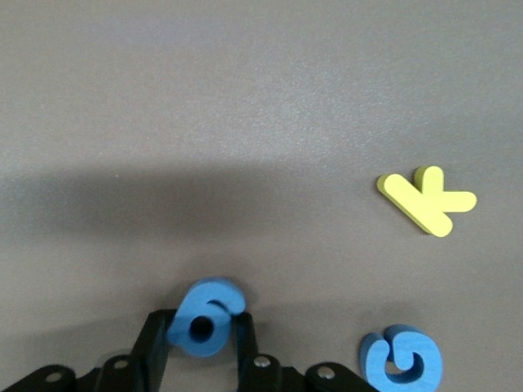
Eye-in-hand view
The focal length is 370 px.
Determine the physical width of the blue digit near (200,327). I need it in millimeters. 22 mm
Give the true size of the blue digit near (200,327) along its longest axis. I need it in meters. 0.033 m
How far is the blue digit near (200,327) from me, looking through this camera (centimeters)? 15.3 cm
